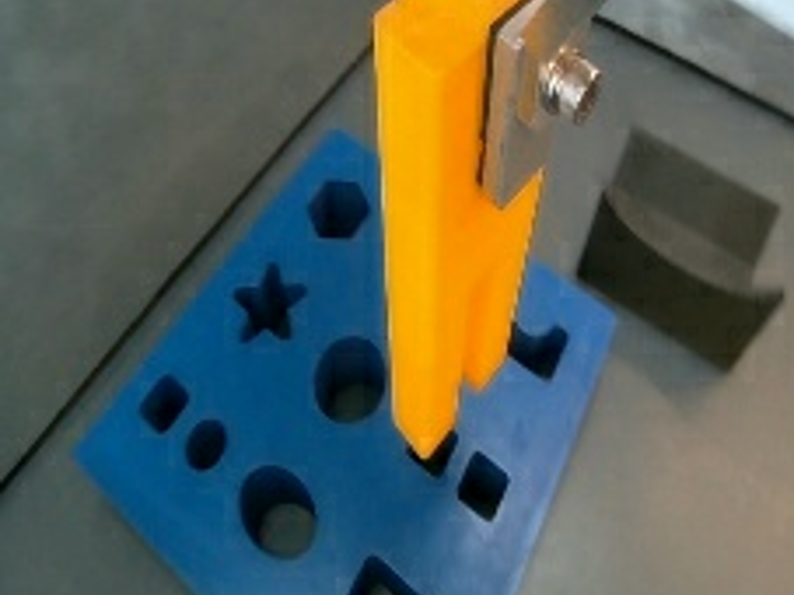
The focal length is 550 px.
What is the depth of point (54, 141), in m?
0.343
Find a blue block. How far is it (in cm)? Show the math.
Location: (246, 428)
Edges: (194, 303), (525, 561)
Span in pixels = √((525 − 194)² + (561 − 303)²) = 420 px
Physical span ≈ 22.4 cm
Depth = focal length × physical span / span in pixels = 550 × 22.4 / 420 = 29.3 cm
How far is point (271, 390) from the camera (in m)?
0.315
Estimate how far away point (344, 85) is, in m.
0.504
